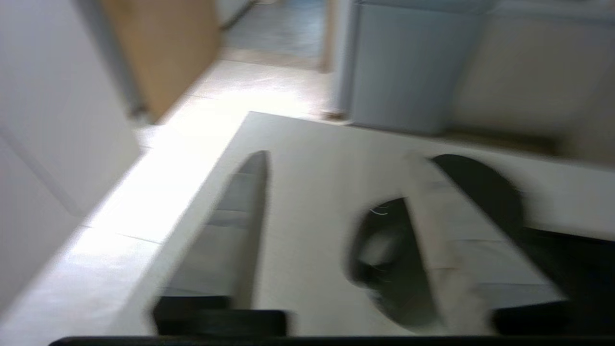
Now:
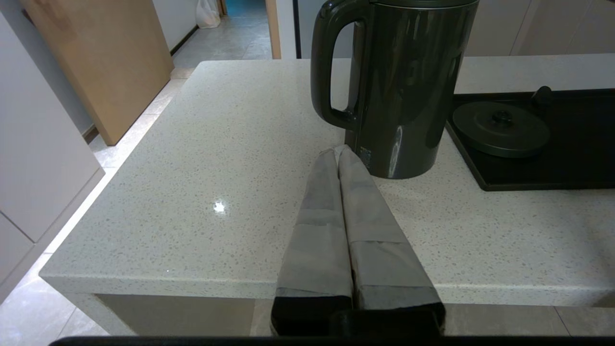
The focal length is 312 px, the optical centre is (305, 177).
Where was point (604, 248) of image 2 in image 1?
out of view
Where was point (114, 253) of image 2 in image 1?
out of view
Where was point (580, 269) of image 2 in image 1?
out of view
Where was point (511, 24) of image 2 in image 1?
[586, 70]
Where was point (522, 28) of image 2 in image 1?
[598, 76]
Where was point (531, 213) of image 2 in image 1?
out of view
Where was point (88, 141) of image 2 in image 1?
[130, 119]
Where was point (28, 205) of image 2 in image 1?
[74, 182]
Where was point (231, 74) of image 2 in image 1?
[274, 133]
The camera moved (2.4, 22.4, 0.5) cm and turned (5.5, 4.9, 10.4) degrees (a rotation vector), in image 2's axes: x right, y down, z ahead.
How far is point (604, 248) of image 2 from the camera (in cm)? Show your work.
Match in image 1: out of view, so can't triangulate
Depth by eye ≈ 34.8 cm
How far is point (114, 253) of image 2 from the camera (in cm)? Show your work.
Match in image 1: out of view, so can't triangulate
Depth by eye ≈ 36.8 cm
